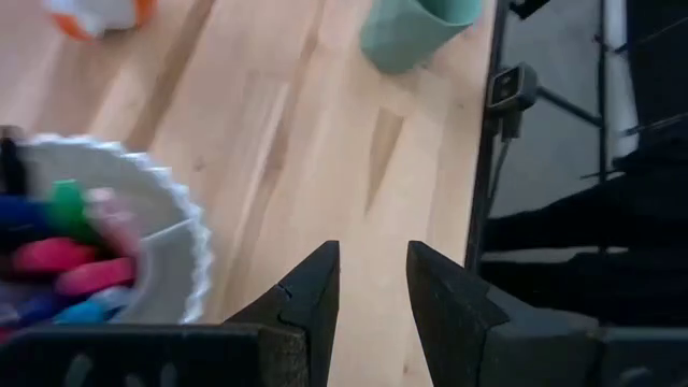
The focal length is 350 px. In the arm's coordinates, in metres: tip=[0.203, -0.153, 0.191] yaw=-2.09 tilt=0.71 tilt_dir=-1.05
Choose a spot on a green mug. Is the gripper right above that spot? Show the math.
Green mug: at (410, 26)
Where the gripper would land: (262, 274)
Offset right in the picture ≈ 0.101 m
Offset up in the picture ≈ 0.213 m
Picture right, in the arm's axes = (cos(yaw), sin(yaw)) = (cos(-2.09), sin(-2.09)) = (-0.496, -0.868)
Picture up, in the arm's axes = (-sin(yaw), cos(yaw)) = (0.868, -0.496)
Move = offset right * picture right + offset up * picture up = 0.101 * (-0.496, -0.868) + 0.213 * (0.868, -0.496) = (0.135, -0.193) m
New position = tip + move = (0.203, -0.153) + (0.135, -0.193) = (0.338, -0.346) m
Distance to move = sqrt(0.135^2 + (-0.193)^2) = 0.236 m
Lined up (within 0.02 m)? 0.236 >= 0.02, so no
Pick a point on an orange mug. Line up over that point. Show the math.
Orange mug: at (84, 17)
Where the gripper would land: (262, 274)
Offset right in the picture ≈ -0.135 m
Offset up in the picture ≈ 0.160 m
Picture right, in the arm's axes = (cos(yaw), sin(yaw)) = (cos(-2.09), sin(-2.09)) = (-0.496, -0.868)
Picture up, in the arm's axes = (-sin(yaw), cos(yaw)) = (0.868, -0.496)
Move = offset right * picture right + offset up * picture up = -0.135 * (-0.496, -0.868) + 0.160 * (0.868, -0.496) = (0.206, 0.038) m
New position = tip + move = (0.203, -0.153) + (0.206, 0.038) = (0.409, -0.115) m
Distance to move = sqrt(0.206^2 + 0.038^2) = 0.209 m
Lined up before the move (within 0.02 m)? 0.209 >= 0.02, so no
